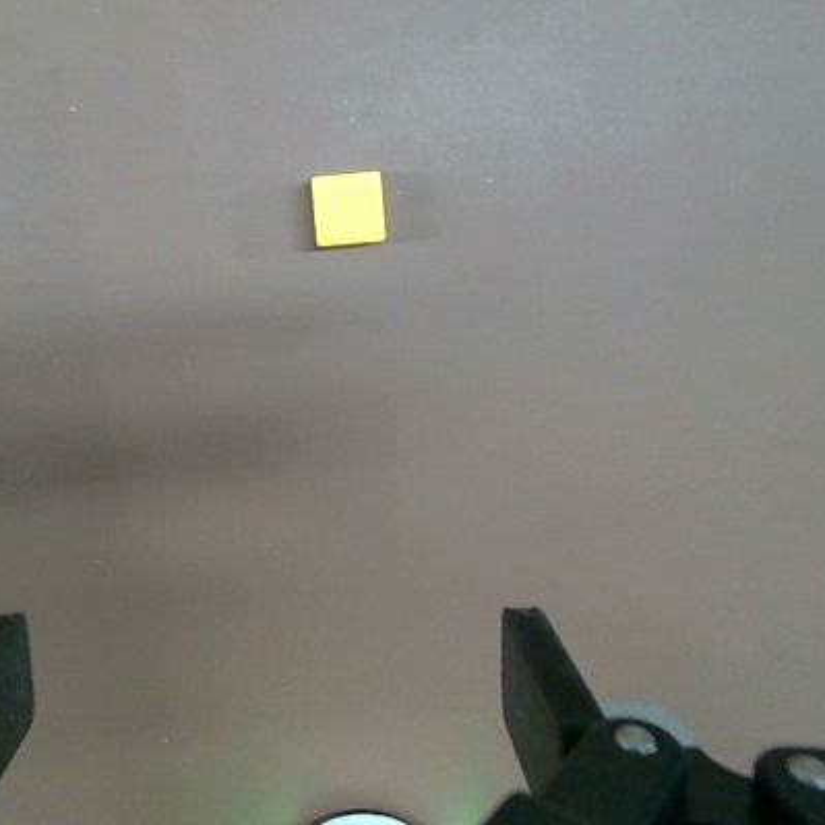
The estimated width of the yellow block is 49 millimetres.
The yellow block has a depth from the camera of 580 millimetres.
